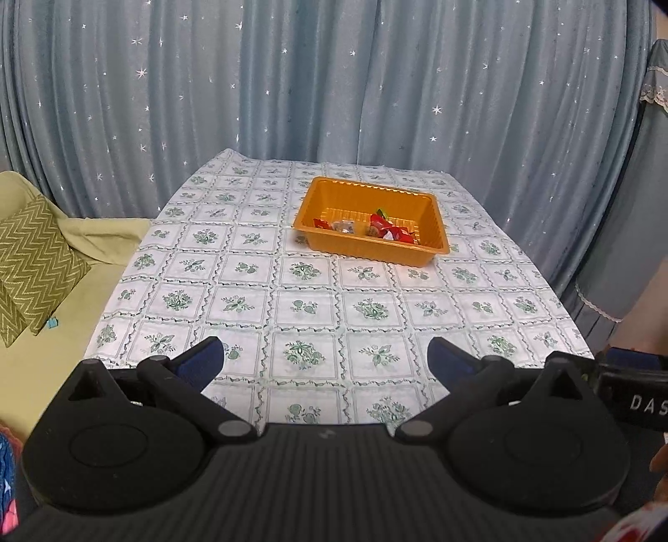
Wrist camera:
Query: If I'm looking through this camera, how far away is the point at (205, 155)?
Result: 95.4 cm.
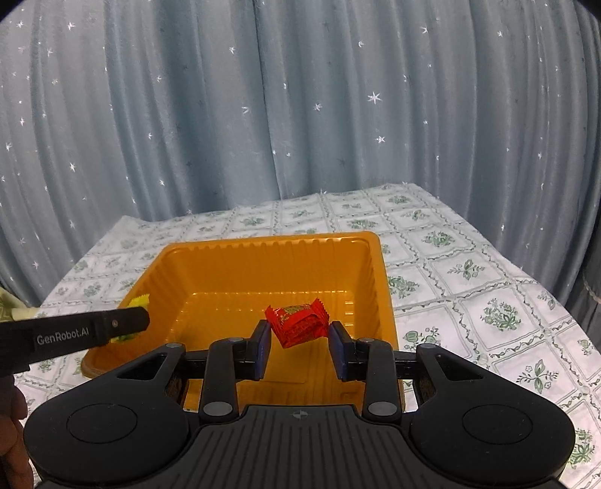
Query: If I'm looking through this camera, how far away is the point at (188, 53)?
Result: 51.9 cm.
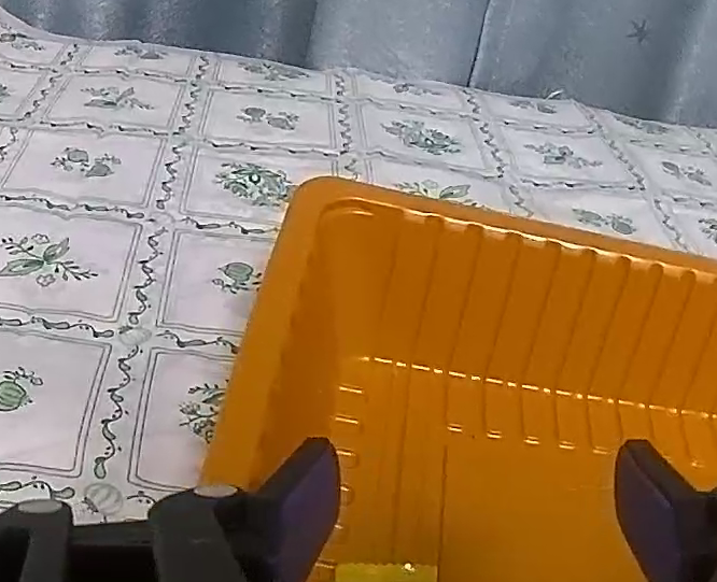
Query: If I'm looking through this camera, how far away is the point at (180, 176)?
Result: 42.6 cm.
